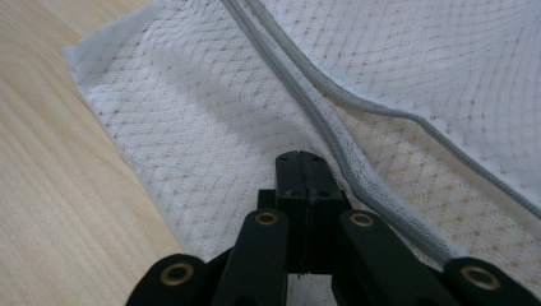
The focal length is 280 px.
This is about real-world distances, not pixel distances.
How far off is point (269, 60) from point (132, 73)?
65mm

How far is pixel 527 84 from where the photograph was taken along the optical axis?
0.375ft

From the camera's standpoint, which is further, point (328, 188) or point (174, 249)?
point (174, 249)

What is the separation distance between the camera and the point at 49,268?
10.2cm

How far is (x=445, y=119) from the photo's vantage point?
0.11m

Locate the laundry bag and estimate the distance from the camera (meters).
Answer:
(192, 115), 0.106 meters

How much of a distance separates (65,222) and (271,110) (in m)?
0.09

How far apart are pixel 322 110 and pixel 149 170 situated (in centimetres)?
7.4

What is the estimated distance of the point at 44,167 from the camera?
4.55 inches

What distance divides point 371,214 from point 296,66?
7.3 cm

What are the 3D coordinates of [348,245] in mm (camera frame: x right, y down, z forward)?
(19, 21, 64)

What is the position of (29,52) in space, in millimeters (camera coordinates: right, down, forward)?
(-118, -50, 135)

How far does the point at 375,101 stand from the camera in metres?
0.11

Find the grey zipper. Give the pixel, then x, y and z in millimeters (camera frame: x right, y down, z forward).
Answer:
(331, 128), at (22, -9, 100)

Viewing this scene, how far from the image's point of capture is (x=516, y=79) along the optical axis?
0.395 ft

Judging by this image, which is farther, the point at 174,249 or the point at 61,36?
the point at 61,36

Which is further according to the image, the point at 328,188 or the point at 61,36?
the point at 61,36

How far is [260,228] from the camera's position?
6.7 centimetres

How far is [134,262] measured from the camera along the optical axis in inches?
4.06
